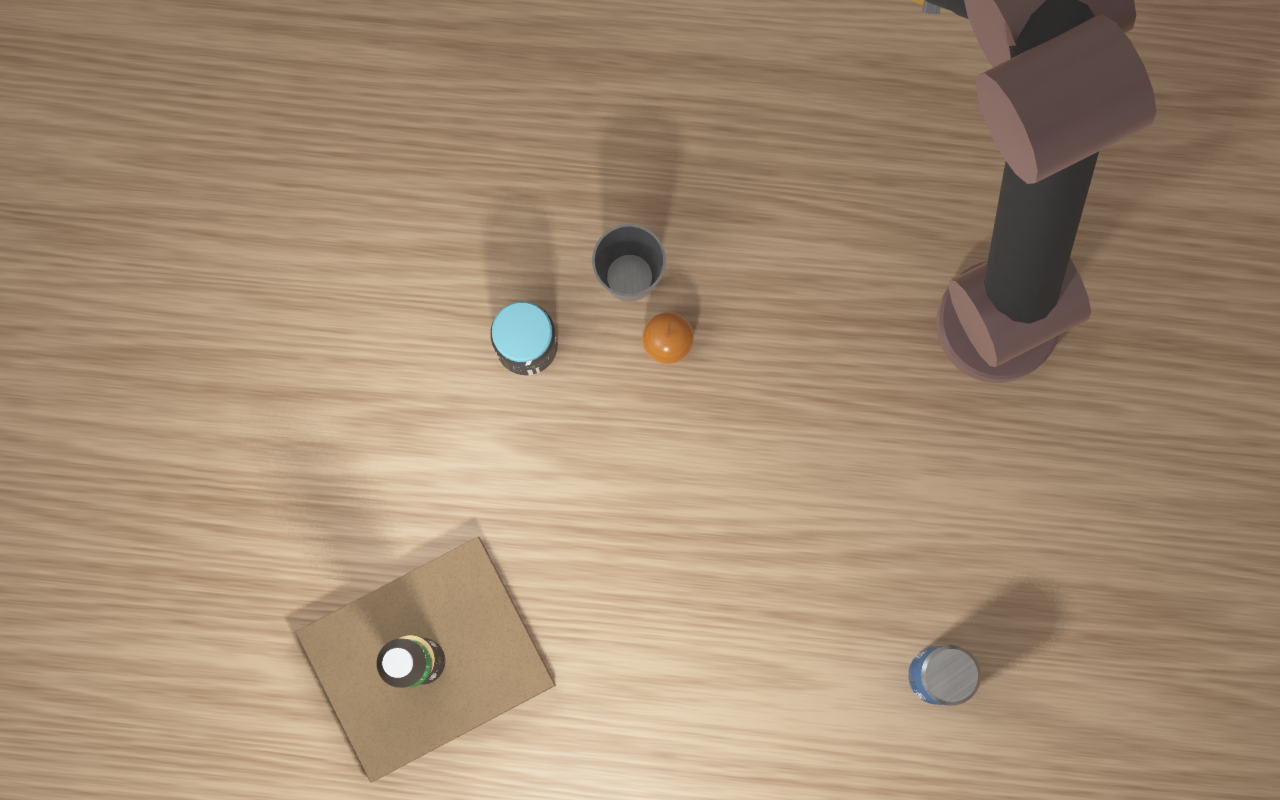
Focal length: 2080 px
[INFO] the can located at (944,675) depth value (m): 2.28
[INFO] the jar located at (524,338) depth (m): 2.36
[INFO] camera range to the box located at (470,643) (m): 2.38
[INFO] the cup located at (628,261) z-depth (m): 2.47
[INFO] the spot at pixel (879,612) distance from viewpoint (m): 2.41
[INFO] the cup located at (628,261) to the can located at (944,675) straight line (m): 0.61
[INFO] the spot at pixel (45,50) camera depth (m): 2.51
